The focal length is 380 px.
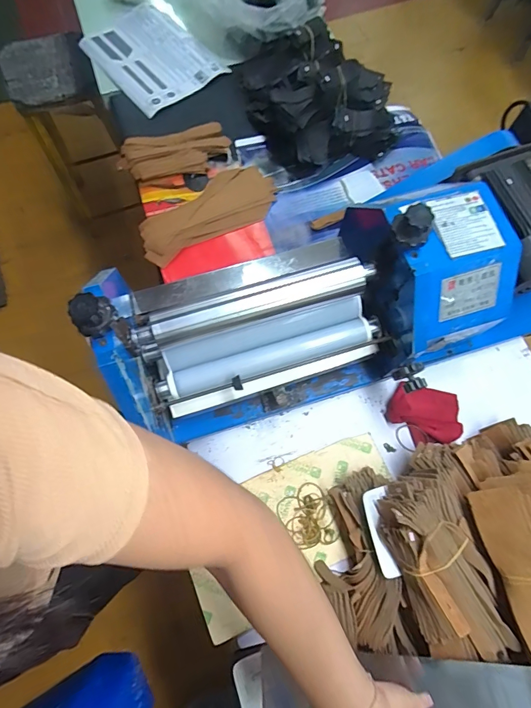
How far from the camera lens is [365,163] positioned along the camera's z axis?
0.738m

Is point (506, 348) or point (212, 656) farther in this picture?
point (212, 656)

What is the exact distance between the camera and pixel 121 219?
1.506 meters

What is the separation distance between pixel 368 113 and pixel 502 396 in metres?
0.547

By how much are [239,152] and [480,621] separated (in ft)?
2.683

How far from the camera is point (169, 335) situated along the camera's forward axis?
0.455 metres

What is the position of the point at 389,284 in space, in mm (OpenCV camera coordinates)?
(153, -85, 473)

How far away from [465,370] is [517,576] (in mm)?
306

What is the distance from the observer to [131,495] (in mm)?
202

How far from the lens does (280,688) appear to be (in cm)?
45.8

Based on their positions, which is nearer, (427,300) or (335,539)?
(427,300)

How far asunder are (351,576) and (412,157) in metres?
0.738

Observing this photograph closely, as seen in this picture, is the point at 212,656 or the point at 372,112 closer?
the point at 372,112

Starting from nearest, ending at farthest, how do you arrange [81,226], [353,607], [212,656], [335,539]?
[353,607], [335,539], [212,656], [81,226]

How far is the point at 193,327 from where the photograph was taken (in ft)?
1.510

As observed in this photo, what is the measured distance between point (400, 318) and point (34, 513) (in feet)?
1.582

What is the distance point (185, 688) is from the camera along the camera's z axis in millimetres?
1109

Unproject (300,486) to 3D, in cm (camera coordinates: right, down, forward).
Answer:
(5.2, 19.6, 56.7)

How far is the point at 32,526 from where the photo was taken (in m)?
0.166

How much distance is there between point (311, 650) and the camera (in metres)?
0.305

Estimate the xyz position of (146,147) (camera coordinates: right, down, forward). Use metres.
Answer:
(-0.224, -0.388, 0.721)

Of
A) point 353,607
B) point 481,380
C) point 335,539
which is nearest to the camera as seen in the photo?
point 353,607

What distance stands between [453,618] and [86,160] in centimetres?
181.9
